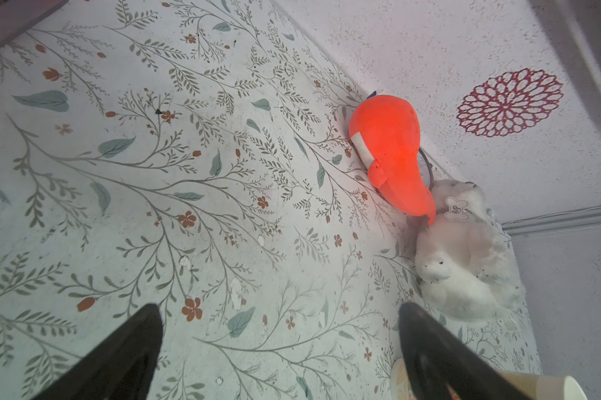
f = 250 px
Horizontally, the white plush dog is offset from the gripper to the right.
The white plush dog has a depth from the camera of 36.9 centimetres.
